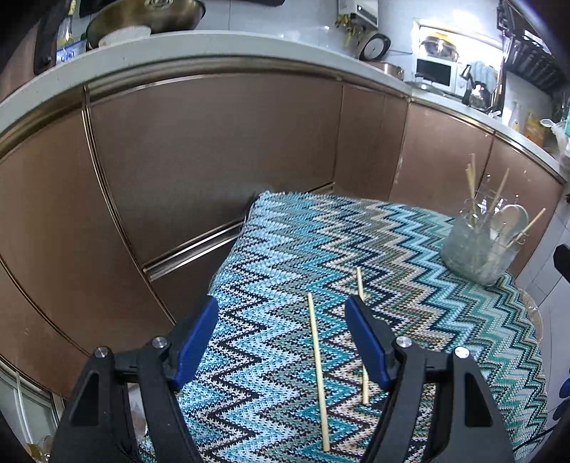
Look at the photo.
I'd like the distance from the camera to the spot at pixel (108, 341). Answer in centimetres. About 34.5 centimetres.
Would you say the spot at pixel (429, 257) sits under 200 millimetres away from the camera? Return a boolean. False
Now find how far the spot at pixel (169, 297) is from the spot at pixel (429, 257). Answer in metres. About 0.528 metres.
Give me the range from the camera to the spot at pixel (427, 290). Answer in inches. About 10.6 inches.
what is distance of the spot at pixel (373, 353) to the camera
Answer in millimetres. About 77 millimetres.
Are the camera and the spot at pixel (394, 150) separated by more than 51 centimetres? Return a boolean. True
